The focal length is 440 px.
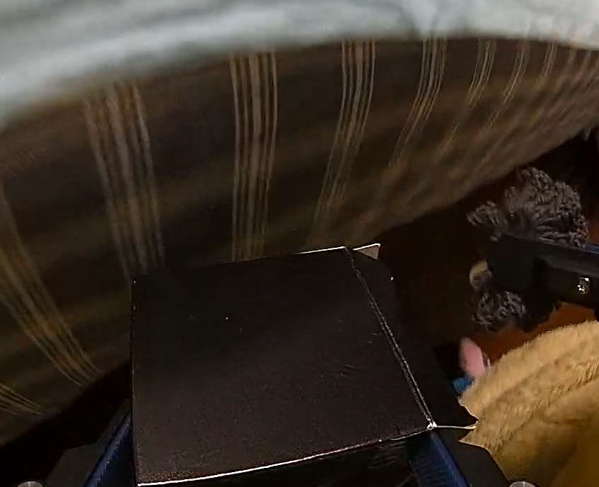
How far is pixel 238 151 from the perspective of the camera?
12.6cm

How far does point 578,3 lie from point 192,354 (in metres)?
0.311

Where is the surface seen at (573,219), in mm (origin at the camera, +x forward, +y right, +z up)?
(142, 104, 12)

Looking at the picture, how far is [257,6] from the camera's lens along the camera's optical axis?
104mm

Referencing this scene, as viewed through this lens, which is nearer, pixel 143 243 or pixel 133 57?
pixel 133 57

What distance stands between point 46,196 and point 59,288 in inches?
1.38

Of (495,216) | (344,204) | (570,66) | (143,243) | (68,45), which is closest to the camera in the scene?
(68,45)

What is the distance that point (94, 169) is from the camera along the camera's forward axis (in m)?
0.099

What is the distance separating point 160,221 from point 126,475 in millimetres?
73

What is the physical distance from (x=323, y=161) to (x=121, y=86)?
0.081 meters

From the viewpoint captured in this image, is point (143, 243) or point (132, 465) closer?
point (132, 465)

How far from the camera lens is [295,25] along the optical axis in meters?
0.112

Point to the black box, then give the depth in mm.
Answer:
[270, 375], 102 mm

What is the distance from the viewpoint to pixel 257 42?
107mm

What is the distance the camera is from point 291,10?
0.110 meters

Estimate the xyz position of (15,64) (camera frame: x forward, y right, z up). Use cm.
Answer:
(7.4, -6.1, 4.1)

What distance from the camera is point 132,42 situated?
0.292 feet

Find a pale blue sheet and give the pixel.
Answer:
[65, 0]

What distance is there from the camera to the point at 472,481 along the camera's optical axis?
77mm
